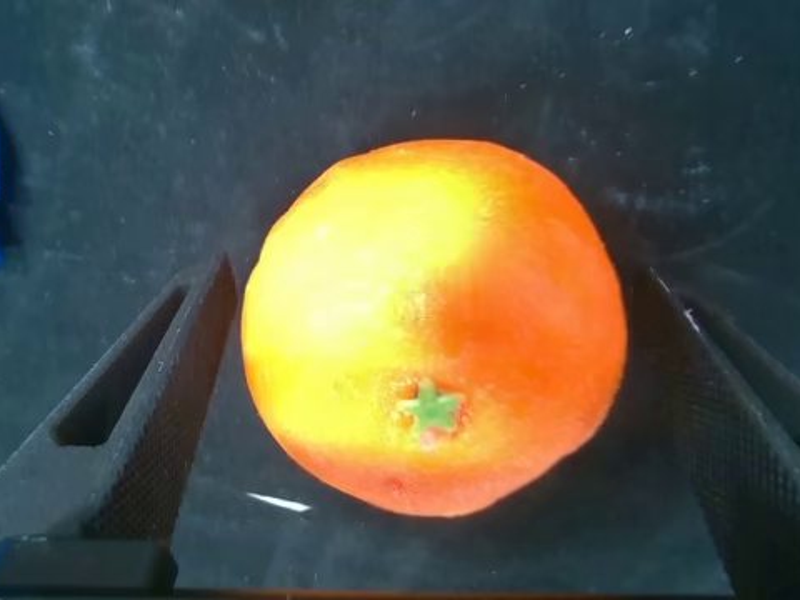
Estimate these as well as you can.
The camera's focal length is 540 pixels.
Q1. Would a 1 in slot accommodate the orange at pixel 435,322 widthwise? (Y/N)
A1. N.

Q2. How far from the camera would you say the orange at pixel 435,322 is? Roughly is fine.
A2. 3 in.

